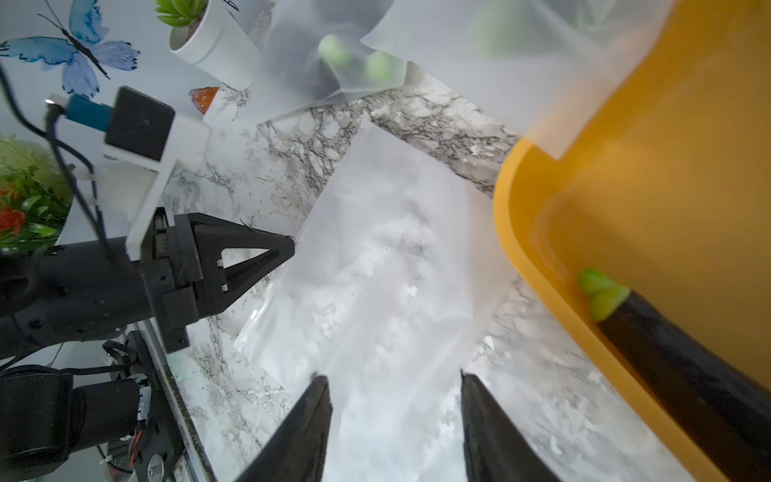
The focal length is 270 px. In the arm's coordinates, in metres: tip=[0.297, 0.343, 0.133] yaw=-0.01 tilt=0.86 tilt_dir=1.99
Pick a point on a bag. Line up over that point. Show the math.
Bag: pixel (388, 258)
Where the gripper would land: (459, 359)
Error right in the picture: about -0.058 m
Error up in the picture: about 0.077 m
Picture right, in the arm's axes = (cos(yaw), sin(yaw)) = (cos(-0.01), sin(-0.01)) = (1.000, -0.010)
Picture up, in the arm's axes = (-sin(yaw), cos(yaw)) = (0.010, 1.000)
Move = error right * picture right + error up * picture up = -0.058 * (1.000, -0.010) + 0.077 * (0.010, 1.000) = (-0.057, 0.078) m
New position = tip + move = (0.297, 0.343) + (-0.057, 0.078) = (0.240, 0.421) m
Distance to move = sqrt((-0.057)^2 + 0.078^2) = 0.097 m
Lined up to begin with (within 0.02 m)? 0.097 >= 0.02, so no
